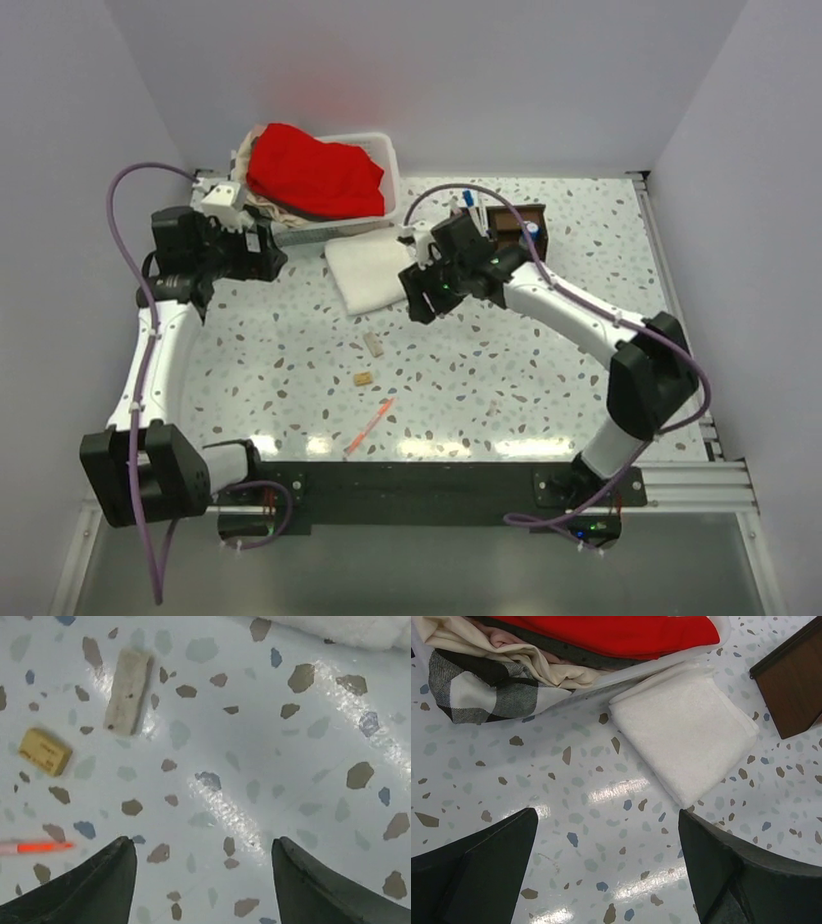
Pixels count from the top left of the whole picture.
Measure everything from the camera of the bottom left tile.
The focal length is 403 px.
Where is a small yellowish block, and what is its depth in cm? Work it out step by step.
Pixel: (44, 751)
Endpoints: (22, 737), (67, 764)
Apparent size = √((67 - 22)² + (764 - 737)²) = 52 px
Real size ≈ 3.6 cm
Distance = focal length · real size / apparent size = 403 · 3.6 / 52 = 27.9 cm
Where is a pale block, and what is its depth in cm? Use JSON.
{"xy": [127, 691], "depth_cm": 26.2}
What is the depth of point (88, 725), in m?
0.28
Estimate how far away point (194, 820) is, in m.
0.28
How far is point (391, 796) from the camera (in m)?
0.25
